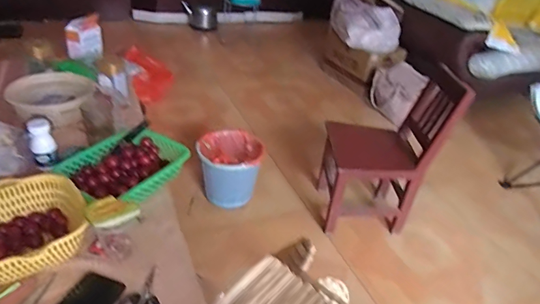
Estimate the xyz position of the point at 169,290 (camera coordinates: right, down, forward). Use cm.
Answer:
(-16.8, 23.1, 65.6)

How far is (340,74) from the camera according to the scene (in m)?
2.44

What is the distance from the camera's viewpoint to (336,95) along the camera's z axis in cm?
234.2

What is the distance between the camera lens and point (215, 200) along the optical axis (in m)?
1.42

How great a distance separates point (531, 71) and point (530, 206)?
0.95m

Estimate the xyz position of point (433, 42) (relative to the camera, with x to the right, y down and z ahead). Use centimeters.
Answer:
(91.7, -61.7, 220.5)

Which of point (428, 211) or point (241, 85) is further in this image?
point (241, 85)

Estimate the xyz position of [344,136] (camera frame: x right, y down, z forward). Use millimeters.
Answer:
(280, -58, 1486)

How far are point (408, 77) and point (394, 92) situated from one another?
104 mm

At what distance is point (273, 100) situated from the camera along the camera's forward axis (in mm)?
2319

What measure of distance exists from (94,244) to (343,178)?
30.44 inches

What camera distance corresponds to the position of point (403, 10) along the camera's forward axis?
2.29 metres

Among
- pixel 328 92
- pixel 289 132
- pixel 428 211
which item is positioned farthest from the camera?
pixel 328 92

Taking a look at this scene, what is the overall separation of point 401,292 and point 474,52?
1.43 m

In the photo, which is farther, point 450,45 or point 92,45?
point 450,45

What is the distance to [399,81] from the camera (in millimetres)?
2084

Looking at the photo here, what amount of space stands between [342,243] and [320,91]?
48.86 inches

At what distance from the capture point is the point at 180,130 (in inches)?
81.11

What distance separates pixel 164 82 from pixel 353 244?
3.736 feet

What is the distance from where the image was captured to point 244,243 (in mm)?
1265

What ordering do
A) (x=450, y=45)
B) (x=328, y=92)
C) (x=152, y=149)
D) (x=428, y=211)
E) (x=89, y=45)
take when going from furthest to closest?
(x=328, y=92), (x=450, y=45), (x=428, y=211), (x=89, y=45), (x=152, y=149)

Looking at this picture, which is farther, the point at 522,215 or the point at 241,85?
the point at 241,85

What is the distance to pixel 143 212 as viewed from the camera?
0.80 meters
